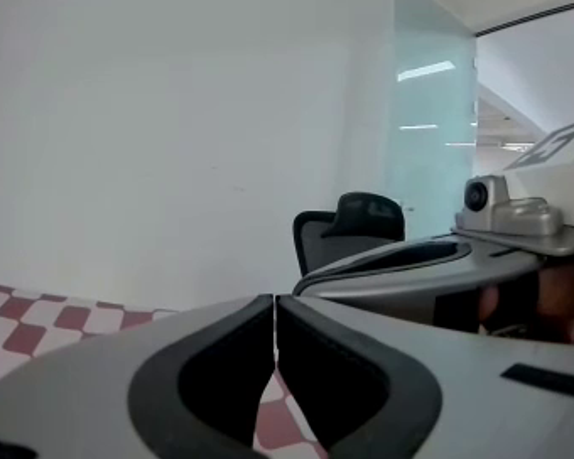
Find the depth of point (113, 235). 39.2 in
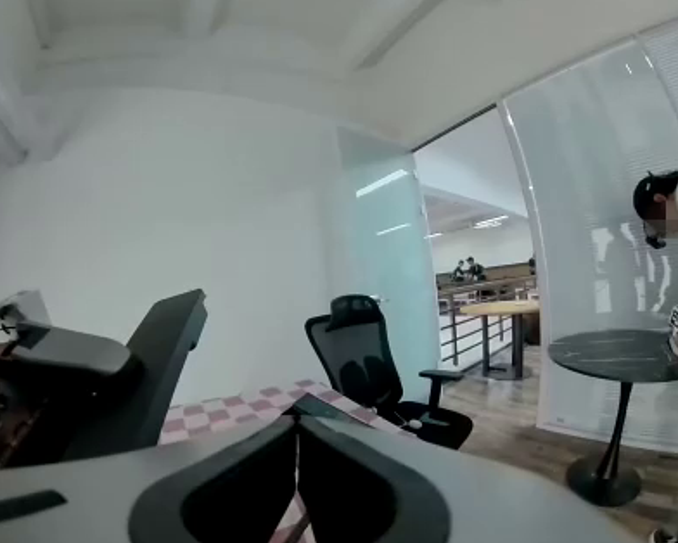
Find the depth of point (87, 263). 38.9 in
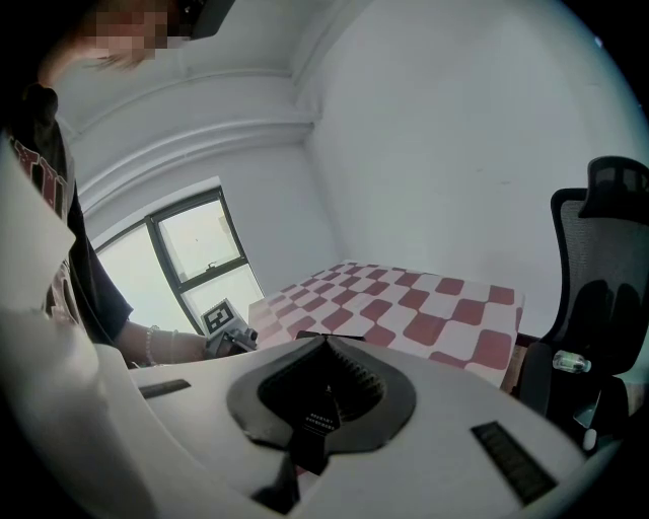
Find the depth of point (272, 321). 20.1 in
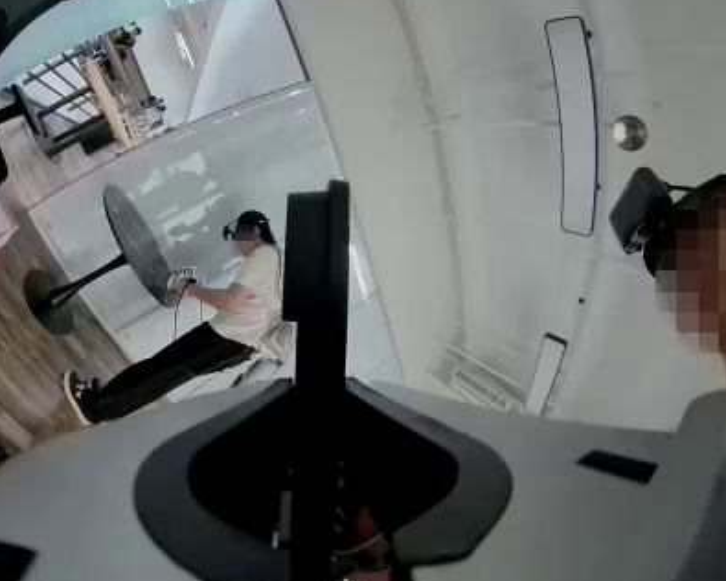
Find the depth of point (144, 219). 59.5 in
